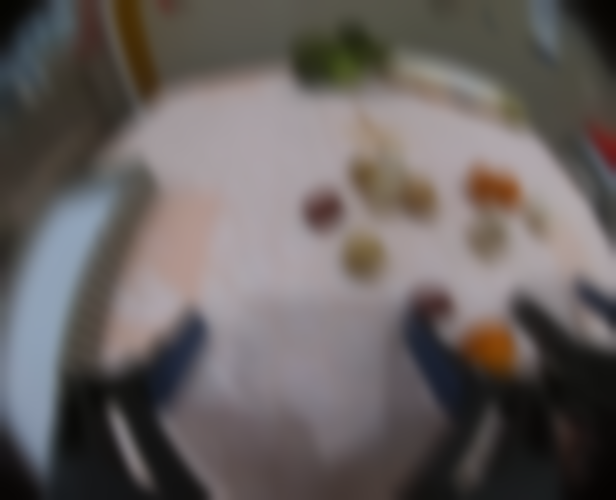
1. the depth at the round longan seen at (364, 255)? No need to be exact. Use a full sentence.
From where the picture was taken, the round longan seen at (364, 255) is about 12 cm away.
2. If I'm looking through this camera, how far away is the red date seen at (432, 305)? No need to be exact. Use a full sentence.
The camera is separated from the red date seen at (432, 305) by 11 cm.
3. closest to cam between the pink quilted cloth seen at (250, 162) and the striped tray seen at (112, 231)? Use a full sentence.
In this photo, of the pink quilted cloth seen at (250, 162) and the striped tray seen at (112, 231), the one closer to the camera is the striped tray.
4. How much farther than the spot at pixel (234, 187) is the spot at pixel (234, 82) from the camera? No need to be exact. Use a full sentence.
Measured from the camera, the spot at pixel (234, 82) sits behind the spot at pixel (234, 187) by 20 cm.
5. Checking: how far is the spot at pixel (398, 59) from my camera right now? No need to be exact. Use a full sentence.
The distance between the lens and the spot at pixel (398, 59) is 29 cm.
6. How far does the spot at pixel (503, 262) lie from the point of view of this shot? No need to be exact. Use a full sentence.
From the lens, the spot at pixel (503, 262) is about 13 cm away.
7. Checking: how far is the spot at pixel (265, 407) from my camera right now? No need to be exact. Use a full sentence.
The spot at pixel (265, 407) is at a depth of 10 cm.
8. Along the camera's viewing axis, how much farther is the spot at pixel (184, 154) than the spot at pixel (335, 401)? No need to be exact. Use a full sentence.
From the viewpoint, the spot at pixel (184, 154) is farther than the spot at pixel (335, 401) by approximately 13 cm.
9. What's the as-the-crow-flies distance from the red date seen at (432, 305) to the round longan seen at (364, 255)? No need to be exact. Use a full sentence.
A string stretched from the red date seen at (432, 305) to the round longan seen at (364, 255) would measure 5 cm.
